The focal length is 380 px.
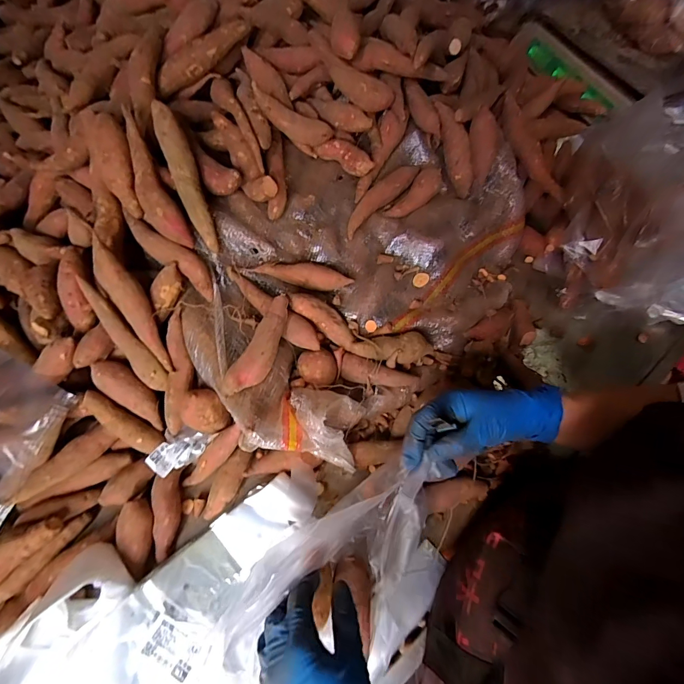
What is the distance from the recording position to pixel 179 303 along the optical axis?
0.45 meters

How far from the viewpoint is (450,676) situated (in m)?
0.32

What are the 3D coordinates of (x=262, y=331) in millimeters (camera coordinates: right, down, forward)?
(-91, -12, 429)

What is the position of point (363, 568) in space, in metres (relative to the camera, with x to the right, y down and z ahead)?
(0.024, 0.250, 0.415)

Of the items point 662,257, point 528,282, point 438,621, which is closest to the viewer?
point 438,621

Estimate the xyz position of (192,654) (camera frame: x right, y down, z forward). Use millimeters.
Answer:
(-150, 313, 377)

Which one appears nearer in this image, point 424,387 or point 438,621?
point 438,621

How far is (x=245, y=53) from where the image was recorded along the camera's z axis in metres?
0.52

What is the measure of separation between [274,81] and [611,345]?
61.2cm

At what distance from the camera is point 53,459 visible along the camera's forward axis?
0.42 meters

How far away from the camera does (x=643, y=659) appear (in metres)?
0.16

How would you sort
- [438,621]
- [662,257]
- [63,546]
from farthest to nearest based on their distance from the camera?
[662,257]
[63,546]
[438,621]

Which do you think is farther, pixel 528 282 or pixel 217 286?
pixel 528 282

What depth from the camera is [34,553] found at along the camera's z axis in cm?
40.1

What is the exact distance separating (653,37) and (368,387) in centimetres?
79.4

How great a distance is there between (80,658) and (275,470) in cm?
24.4

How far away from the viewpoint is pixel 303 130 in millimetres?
515

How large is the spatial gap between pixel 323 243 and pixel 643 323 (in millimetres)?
502

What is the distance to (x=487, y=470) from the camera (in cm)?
48.2

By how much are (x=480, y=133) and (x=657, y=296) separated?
335mm

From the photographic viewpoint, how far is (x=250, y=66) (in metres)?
0.52

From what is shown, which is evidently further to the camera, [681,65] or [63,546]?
[681,65]

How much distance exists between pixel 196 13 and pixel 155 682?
0.75 metres
